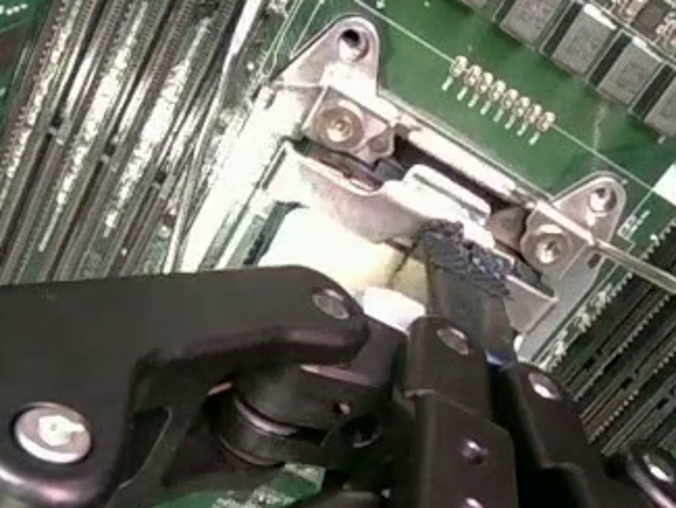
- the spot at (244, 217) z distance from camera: 162mm
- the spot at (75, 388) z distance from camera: 76mm
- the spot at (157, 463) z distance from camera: 96mm
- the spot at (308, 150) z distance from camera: 154mm
